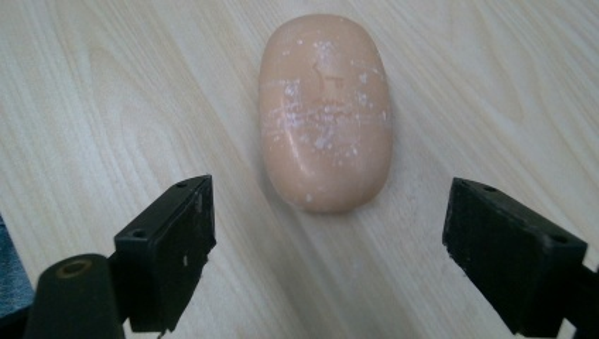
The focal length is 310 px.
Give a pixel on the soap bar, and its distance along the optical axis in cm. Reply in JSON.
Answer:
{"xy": [325, 109], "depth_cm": 12.5}

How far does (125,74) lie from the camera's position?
154mm

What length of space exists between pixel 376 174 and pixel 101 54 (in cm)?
14.9

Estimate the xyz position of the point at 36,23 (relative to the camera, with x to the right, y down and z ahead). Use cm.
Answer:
(-13.6, -7.5, 15.8)

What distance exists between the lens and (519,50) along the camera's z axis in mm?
162

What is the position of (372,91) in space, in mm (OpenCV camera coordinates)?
(31, -33, 129)

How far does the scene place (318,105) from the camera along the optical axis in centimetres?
12.5

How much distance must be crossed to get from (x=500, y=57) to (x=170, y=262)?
18.3 cm

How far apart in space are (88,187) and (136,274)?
10.5 cm

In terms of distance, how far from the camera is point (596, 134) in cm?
15.4

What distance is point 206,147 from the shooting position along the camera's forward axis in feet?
0.489

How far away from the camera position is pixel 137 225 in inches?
2.61

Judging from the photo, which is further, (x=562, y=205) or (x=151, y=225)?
(x=562, y=205)

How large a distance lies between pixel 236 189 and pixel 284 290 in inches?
2.00

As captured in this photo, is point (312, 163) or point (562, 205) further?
point (562, 205)

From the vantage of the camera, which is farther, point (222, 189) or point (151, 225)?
point (222, 189)

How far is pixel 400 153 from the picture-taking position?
0.151m

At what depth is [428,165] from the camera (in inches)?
5.89
